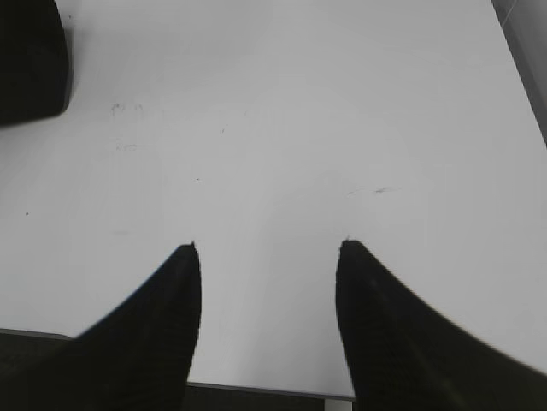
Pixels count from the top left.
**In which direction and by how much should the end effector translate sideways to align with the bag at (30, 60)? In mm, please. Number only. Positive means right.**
-222

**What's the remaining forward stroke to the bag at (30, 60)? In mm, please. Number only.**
321

